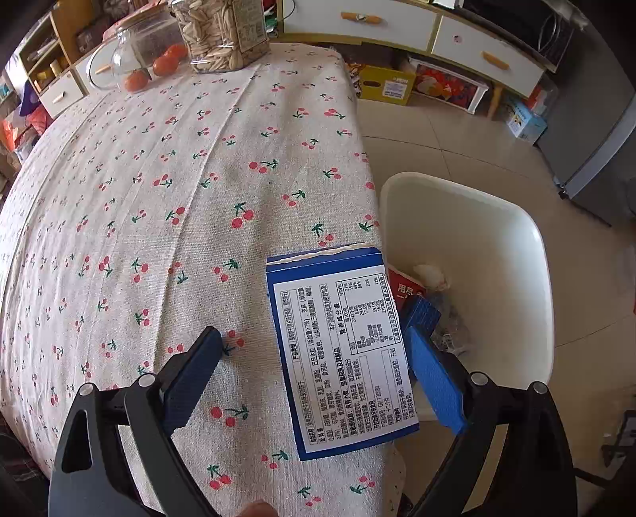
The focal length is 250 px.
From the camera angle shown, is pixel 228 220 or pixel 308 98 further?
pixel 308 98

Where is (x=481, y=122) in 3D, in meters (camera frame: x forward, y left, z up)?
(0.698, -0.686, 0.572)

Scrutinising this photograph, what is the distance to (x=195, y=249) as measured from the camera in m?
0.132

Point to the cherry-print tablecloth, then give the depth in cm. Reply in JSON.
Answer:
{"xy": [159, 198], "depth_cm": 14.8}

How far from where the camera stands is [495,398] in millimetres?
56

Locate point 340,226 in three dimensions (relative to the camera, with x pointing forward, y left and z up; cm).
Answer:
(14.4, -1.6, 2.2)

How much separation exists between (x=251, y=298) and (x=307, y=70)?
0.258 metres

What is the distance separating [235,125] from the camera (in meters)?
0.172

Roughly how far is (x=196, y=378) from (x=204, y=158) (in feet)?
0.491

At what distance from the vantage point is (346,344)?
10.2 centimetres

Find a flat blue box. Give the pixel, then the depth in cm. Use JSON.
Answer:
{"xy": [338, 349], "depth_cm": 10.1}

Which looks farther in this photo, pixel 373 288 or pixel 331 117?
pixel 331 117

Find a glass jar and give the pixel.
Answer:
(130, 52)

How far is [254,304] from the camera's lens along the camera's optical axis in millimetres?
123

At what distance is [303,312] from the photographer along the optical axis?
10.6 centimetres

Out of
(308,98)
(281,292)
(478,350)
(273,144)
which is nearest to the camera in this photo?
(281,292)

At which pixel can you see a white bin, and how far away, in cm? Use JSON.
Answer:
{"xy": [476, 222], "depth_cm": 25.2}

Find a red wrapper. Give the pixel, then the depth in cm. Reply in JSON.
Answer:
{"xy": [406, 286], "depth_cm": 38.7}

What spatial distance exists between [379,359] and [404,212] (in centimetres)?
20.4

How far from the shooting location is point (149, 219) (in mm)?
140

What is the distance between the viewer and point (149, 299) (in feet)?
0.395

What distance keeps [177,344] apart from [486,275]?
1.266ft
